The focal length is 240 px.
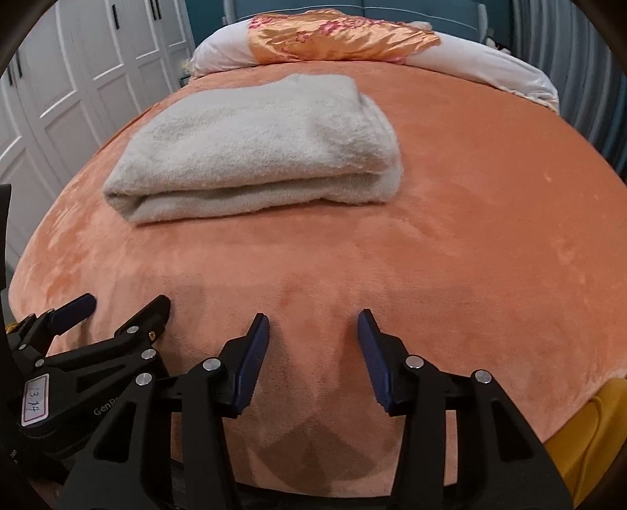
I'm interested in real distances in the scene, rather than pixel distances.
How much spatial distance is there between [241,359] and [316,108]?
0.536 ft

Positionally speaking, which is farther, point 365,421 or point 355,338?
point 355,338

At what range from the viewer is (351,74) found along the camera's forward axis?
0.467 meters

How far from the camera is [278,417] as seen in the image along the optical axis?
9.9 cm

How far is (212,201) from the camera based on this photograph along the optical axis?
0.554ft

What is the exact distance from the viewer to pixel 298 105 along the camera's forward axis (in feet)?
0.524

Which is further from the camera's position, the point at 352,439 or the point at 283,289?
the point at 283,289

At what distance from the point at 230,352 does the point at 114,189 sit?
0.169m

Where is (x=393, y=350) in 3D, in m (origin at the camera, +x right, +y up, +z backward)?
(0.031, -0.036, -0.085)

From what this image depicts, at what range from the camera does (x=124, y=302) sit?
0.437 feet

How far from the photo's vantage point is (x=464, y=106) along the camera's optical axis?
0.332 meters

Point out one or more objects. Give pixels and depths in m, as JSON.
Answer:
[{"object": "blanket", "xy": [470, 235], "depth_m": 0.154}]

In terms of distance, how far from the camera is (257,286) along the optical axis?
0.144 metres

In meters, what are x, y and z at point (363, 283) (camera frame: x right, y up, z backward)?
(0.029, -0.016, -0.142)

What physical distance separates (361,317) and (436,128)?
0.921 feet

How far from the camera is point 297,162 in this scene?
0.476 feet

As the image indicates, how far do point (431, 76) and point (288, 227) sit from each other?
0.722 meters

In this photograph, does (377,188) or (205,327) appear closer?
(205,327)
